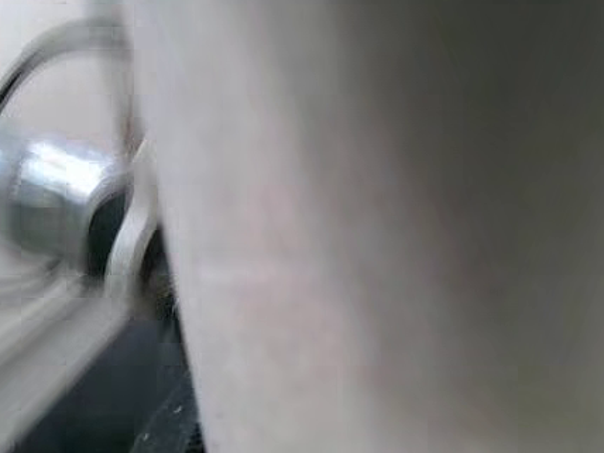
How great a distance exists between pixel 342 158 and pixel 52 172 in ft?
0.99

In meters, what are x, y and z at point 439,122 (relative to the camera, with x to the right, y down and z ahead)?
(0.011, -0.008, 0.044)

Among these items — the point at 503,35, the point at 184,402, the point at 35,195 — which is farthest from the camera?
the point at 35,195

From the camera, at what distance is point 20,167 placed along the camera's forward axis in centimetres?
31.7

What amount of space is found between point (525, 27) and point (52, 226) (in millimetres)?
308

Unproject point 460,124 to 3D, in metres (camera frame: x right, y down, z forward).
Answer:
(0.012, -0.008, 0.044)

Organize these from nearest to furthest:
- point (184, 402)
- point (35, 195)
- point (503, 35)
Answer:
point (503, 35), point (184, 402), point (35, 195)

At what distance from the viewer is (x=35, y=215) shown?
0.31 meters

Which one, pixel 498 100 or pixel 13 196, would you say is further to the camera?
pixel 13 196

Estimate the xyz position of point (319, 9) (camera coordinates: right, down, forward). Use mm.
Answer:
(1, -16, 43)

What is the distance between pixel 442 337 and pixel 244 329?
0.02 meters

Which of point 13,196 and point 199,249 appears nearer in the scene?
point 199,249

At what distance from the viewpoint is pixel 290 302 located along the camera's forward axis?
0.172 ft

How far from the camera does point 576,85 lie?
1.65 inches

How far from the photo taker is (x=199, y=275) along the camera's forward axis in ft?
0.18

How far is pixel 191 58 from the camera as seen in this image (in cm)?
4.8

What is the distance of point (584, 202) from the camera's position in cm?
4.5

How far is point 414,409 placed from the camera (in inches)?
2.08

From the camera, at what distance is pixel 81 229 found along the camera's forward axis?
305 mm

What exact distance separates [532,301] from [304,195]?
0.02m

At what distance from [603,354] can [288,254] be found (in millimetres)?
30

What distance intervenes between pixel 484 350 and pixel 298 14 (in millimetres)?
32
